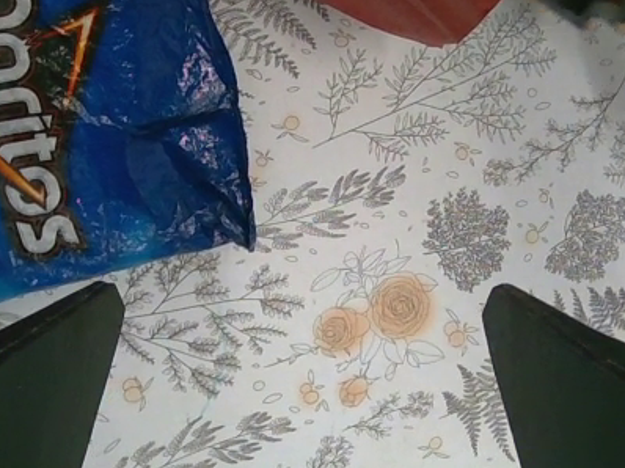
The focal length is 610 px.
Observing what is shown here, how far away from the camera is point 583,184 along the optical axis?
1.295 ft

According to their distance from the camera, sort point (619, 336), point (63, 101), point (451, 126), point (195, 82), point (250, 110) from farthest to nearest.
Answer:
1. point (619, 336)
2. point (451, 126)
3. point (250, 110)
4. point (195, 82)
5. point (63, 101)

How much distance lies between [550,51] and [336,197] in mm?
168

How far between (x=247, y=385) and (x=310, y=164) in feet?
0.431

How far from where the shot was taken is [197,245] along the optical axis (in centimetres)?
31.8

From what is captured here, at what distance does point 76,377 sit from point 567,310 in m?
0.350

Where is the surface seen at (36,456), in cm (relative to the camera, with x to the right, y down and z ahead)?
(-4.8, 3.8, 10.6)

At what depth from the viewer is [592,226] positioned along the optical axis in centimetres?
39.9

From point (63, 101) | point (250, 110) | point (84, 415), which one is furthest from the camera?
point (250, 110)

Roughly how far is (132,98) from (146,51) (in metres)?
0.025

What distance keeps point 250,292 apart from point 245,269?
0.014m

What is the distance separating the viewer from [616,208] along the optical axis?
0.402 meters

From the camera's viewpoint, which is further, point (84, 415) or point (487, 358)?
point (487, 358)

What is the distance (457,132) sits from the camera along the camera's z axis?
1.214 feet

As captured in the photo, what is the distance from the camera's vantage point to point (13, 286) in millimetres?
297

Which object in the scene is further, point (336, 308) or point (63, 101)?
point (336, 308)

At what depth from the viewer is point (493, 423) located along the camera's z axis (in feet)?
1.286

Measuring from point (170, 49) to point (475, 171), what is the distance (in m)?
0.193

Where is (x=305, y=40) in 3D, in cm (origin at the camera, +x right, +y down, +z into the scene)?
(-0.4, -11.0, 34.3)

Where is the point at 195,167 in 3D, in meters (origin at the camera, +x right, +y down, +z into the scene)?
(-0.060, -0.035, 0.314)

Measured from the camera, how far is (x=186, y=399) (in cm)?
34.3

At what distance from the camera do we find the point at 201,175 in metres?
0.315
